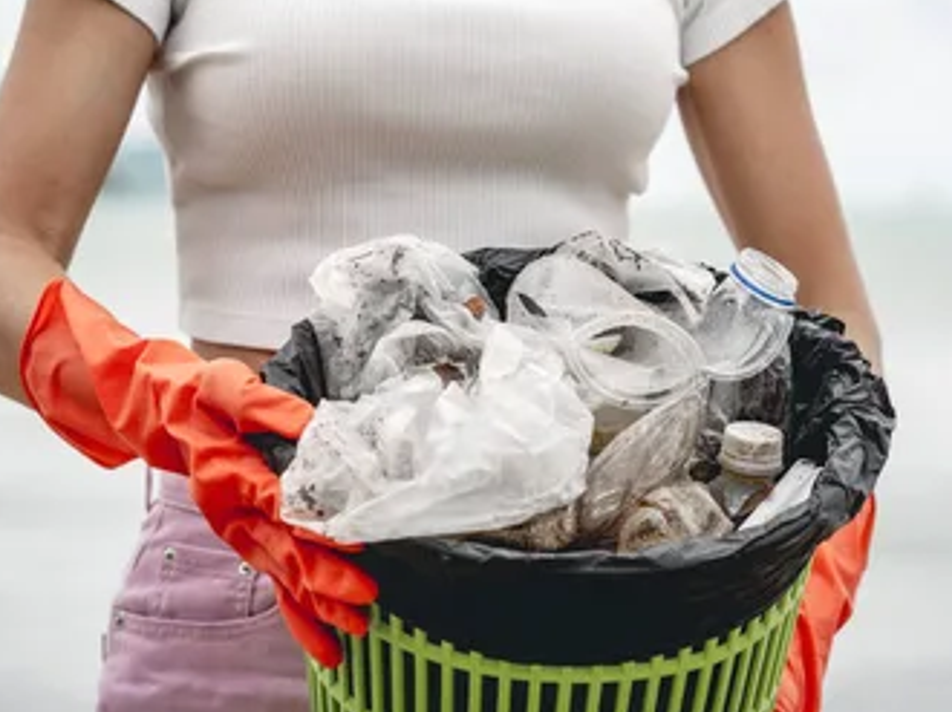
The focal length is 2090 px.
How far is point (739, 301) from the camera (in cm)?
110.3
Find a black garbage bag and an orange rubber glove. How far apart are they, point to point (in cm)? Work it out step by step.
Black garbage bag: at (650, 577), depth ~ 90.8 cm
Orange rubber glove: at (194, 445), depth ~ 103.0 cm
Difference in the image plane ~ 22.2 cm
Depth difference = 103.0 - 90.8 = 12.2 cm
Total distance = sqrt(difference in the image plane**2 + depth difference**2) = sqrt(22.2**2 + 12.2**2) = 25.3 cm
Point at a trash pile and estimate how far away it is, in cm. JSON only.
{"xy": [549, 402], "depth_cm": 96.3}
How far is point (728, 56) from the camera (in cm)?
148.0
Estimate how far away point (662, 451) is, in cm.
101.3
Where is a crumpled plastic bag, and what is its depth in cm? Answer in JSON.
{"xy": [445, 451], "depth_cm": 92.3}
